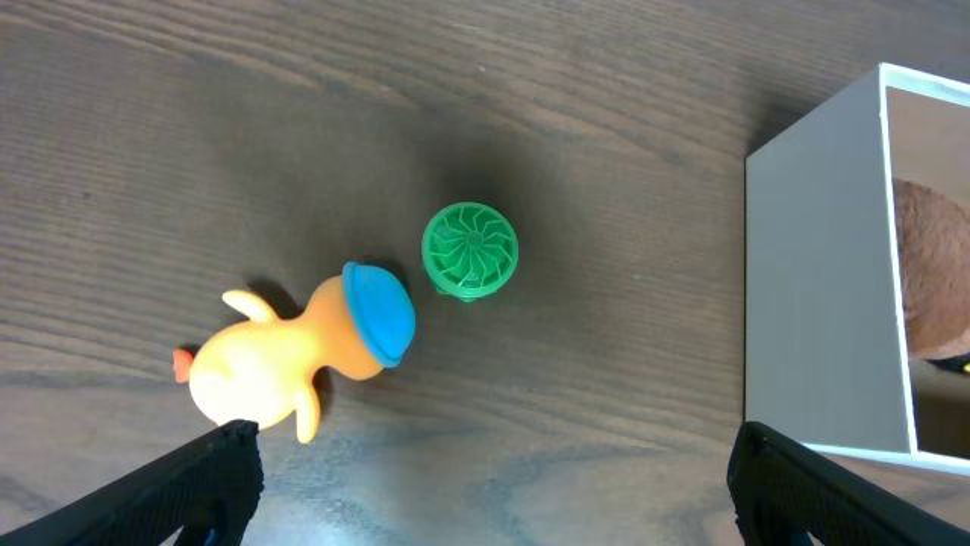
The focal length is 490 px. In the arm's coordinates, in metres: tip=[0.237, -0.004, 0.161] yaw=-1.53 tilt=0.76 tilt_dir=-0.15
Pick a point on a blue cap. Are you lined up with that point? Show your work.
Blue cap: at (382, 310)
Where the gripper would land if lowered vertically: (426, 428)
Error right in the picture ~ -0.025 m
Error up in the picture ~ 0.054 m
Picture right, in the arm's axes = (cos(yaw), sin(yaw)) = (cos(-1.53), sin(-1.53)) = (0.041, -0.999)
Picture up, in the arm's axes = (-sin(yaw), cos(yaw)) = (0.999, 0.041)
Move = error right * picture right + error up * picture up = -0.025 * (0.041, -0.999) + 0.054 * (0.999, 0.041) = (0.053, 0.027) m
Goal = tip + move = (0.237, -0.004) + (0.053, 0.027) = (0.290, 0.023) m
Length of the move = sqrt(0.053**2 + 0.027**2) = 0.059 m
Lined up (within 0.02 m)? 0.059 >= 0.02, so no
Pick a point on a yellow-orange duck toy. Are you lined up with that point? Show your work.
Yellow-orange duck toy: at (250, 370)
Where the gripper would land if lowered vertically: (426, 428)
Error right in the picture ~ -0.079 m
Error up in the picture ~ 0.024 m
Picture right, in the arm's axes = (cos(yaw), sin(yaw)) = (cos(-1.53), sin(-1.53)) = (0.041, -0.999)
Picture up, in the arm's axes = (-sin(yaw), cos(yaw)) = (0.999, 0.041)
Move = error right * picture right + error up * picture up = -0.079 * (0.041, -0.999) + 0.024 * (0.999, 0.041) = (0.021, 0.080) m
Goal = tip + move = (0.237, -0.004) + (0.021, 0.080) = (0.258, 0.076) m
Length of the move = sqrt(0.021**2 + 0.080**2) = 0.083 m
Lined up (within 0.02 m)? 0.083 >= 0.02, so no
